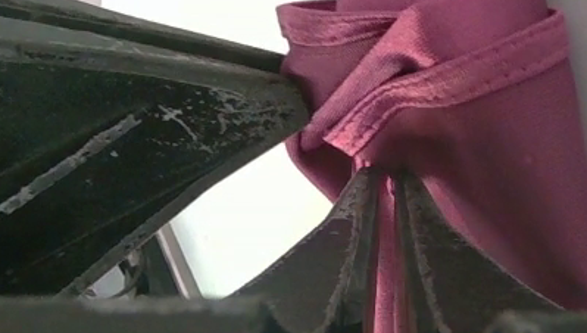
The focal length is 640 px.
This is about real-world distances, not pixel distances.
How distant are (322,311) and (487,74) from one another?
0.192 ft

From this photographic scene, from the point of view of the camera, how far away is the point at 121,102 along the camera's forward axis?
13.2 centimetres

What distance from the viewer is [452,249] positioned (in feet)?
0.31

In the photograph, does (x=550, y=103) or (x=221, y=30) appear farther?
(x=221, y=30)

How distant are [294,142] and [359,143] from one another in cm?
2.3

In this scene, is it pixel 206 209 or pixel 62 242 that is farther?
pixel 206 209

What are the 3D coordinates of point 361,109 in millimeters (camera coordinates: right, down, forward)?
(14, -12, 129)

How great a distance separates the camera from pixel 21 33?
12.2 cm

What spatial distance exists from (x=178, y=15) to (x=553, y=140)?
0.867 feet

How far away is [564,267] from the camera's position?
115mm

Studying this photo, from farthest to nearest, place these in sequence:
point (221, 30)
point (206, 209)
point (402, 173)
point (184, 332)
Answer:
point (206, 209), point (221, 30), point (402, 173), point (184, 332)

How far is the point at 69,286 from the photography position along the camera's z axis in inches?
5.52

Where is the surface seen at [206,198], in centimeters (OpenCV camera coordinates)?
(-4.4, 1.6, 34.7)

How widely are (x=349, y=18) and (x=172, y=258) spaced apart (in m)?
0.32

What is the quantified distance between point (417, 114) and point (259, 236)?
0.18 meters

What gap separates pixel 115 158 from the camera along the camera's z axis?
0.451 ft

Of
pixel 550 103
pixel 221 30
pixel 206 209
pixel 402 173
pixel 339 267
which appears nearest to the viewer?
pixel 339 267

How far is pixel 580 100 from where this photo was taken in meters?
0.12

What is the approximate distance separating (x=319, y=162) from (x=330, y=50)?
0.03 m

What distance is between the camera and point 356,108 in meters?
0.13

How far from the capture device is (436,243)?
9.7cm

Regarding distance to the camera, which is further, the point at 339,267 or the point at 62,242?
the point at 62,242

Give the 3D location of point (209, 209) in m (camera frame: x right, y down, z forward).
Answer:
(-0.042, 0.022, 0.347)
